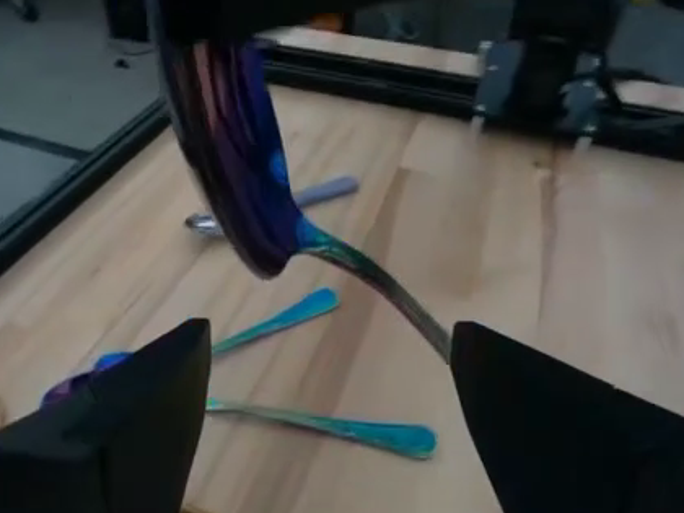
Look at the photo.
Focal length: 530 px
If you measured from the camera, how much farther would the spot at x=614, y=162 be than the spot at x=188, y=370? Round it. 47 centimeters
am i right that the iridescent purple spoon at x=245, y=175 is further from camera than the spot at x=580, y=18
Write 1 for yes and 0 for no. 0
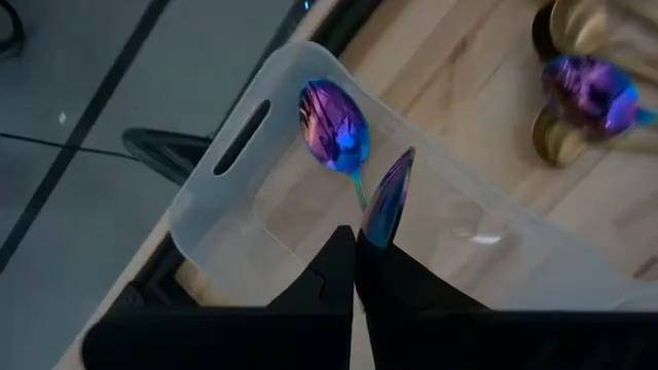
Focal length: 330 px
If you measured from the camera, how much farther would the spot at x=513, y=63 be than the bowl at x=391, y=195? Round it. 13 centimeters
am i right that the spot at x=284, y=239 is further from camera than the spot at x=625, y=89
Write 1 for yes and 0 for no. 1
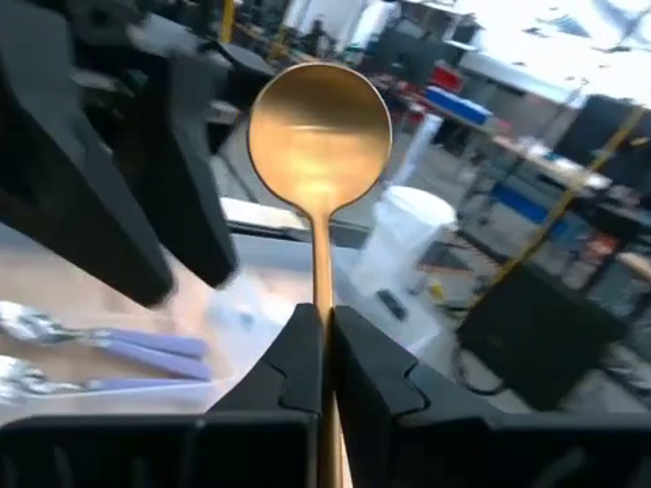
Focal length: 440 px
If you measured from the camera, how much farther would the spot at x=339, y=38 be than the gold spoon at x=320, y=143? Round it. 463 centimeters
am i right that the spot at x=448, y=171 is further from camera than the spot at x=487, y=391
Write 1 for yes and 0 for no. 1
